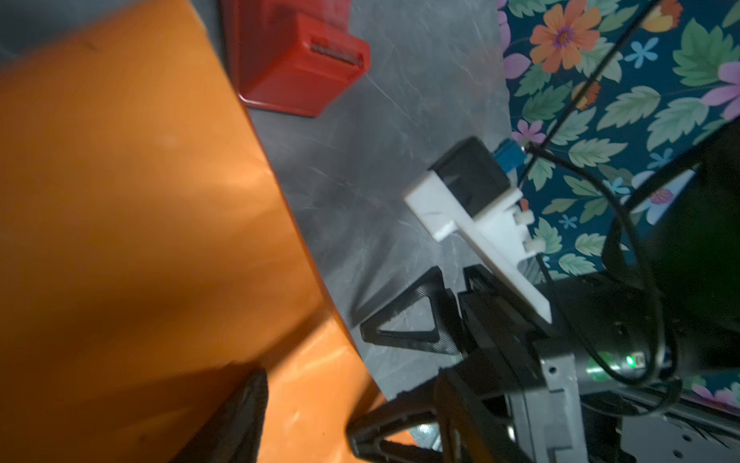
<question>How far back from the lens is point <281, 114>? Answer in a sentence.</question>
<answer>The scene depth at point <281, 114> is 7 inches.</answer>
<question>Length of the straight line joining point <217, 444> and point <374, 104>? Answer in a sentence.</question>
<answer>The distance from point <217, 444> to point <374, 104> is 9 inches.</answer>
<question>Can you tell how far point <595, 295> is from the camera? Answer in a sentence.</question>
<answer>Looking through the camera, point <595, 295> is about 5 inches away.</answer>
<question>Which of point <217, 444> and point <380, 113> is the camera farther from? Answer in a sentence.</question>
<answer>Measured from the camera, the farther of point <217, 444> and point <380, 113> is point <380, 113>.</answer>
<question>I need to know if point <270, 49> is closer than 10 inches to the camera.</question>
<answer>Yep.</answer>
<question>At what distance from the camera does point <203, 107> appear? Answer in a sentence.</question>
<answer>The camera is separated from point <203, 107> by 3 inches.</answer>
